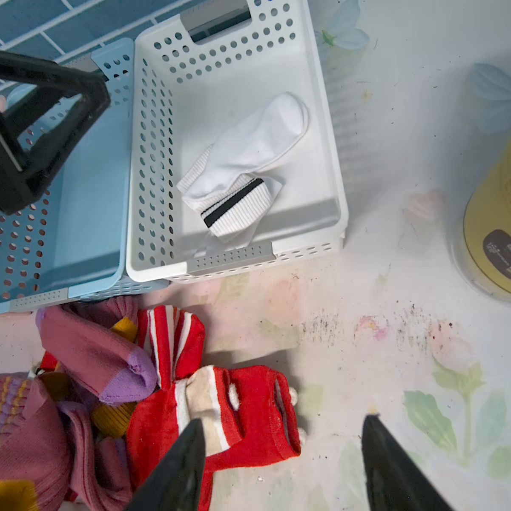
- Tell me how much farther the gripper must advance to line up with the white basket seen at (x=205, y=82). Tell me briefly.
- Estimated 41.4 cm.
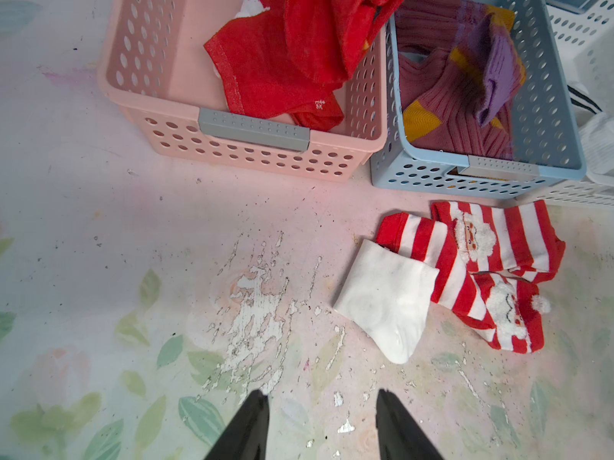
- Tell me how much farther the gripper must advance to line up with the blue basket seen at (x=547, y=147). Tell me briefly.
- Estimated 24.7 cm.
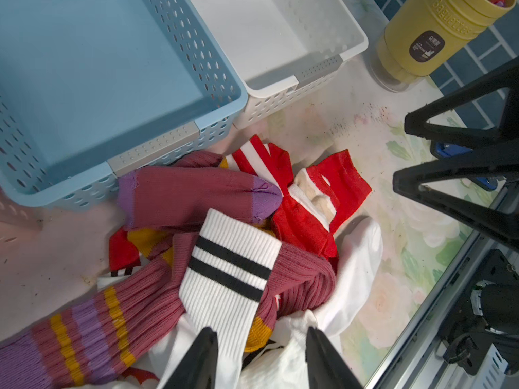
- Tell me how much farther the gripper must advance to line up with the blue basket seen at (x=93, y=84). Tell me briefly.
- Estimated 23.6 cm.
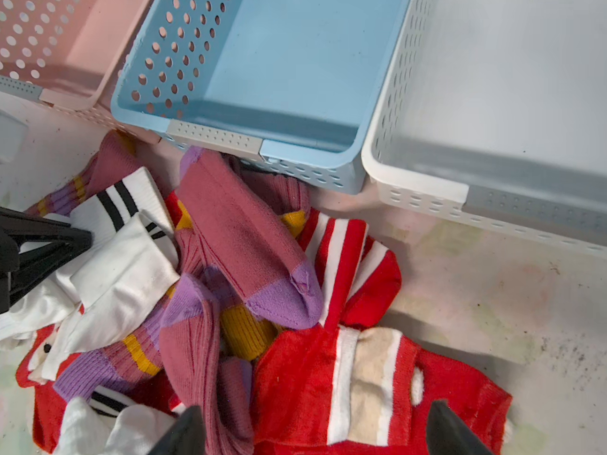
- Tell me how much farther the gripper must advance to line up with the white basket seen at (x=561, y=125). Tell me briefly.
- Estimated 20.1 cm.
